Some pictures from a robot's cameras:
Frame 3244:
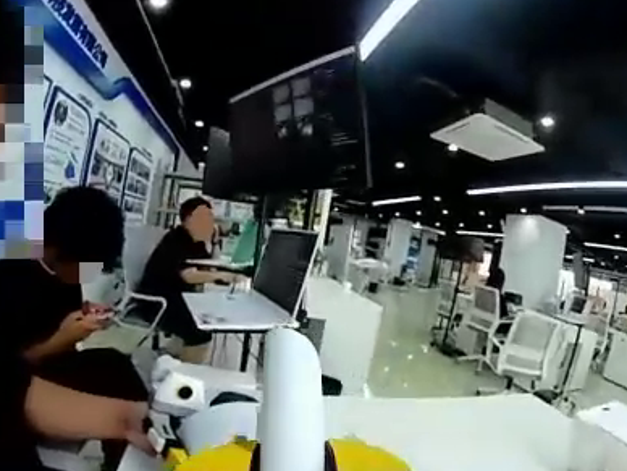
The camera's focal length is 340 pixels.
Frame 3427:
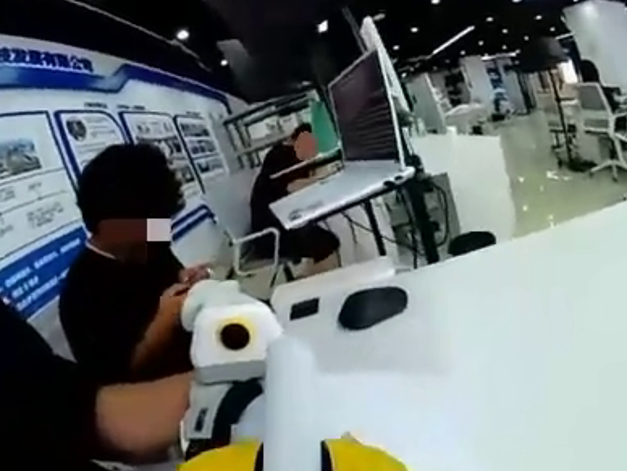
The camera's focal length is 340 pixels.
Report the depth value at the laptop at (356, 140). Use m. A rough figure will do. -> 0.8 m
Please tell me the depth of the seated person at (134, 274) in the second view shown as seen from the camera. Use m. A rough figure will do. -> 0.7 m
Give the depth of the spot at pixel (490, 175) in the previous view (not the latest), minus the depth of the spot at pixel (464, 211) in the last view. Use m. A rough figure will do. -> 2.9 m
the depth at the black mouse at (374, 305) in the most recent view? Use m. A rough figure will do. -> 0.5 m
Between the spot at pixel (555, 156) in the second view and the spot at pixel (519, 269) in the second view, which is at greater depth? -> The spot at pixel (555, 156) in the second view
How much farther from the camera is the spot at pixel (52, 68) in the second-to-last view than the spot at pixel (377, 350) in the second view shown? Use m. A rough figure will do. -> 1.1 m
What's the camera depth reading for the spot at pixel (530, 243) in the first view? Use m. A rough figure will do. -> 5.4 m
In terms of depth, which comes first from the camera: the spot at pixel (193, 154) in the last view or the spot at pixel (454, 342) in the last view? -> The spot at pixel (454, 342) in the last view
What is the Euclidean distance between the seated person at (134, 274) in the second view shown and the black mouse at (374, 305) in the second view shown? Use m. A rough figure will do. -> 0.6 m
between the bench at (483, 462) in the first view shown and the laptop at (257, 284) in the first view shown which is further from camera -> The laptop
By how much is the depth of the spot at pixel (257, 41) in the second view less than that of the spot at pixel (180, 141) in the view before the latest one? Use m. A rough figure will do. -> 4.4 m
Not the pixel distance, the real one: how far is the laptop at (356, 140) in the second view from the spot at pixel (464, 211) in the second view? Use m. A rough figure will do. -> 1.3 m
